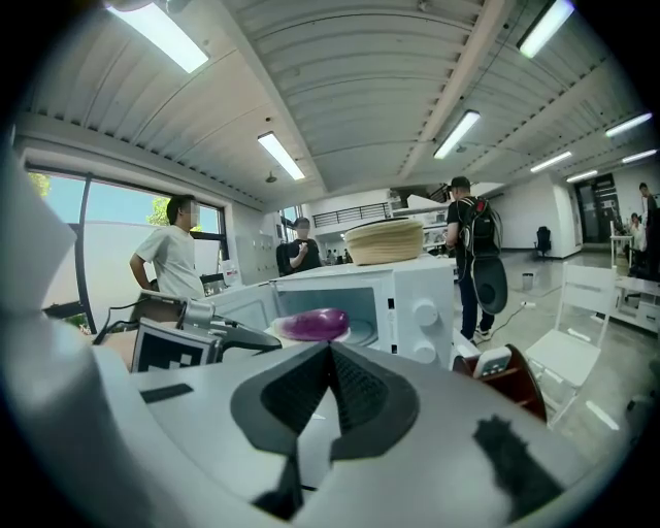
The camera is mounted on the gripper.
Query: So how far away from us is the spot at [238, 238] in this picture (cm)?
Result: Roughly 289.5 centimeters
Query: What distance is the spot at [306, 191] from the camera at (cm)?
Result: Roughly 361.7 centimeters
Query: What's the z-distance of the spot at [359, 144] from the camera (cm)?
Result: Roughly 217.0 centimeters
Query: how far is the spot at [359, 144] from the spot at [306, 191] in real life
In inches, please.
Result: Roughly 71.2 inches
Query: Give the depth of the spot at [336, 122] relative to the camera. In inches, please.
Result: Roughly 64.8 inches
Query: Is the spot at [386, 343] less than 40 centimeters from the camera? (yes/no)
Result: Yes
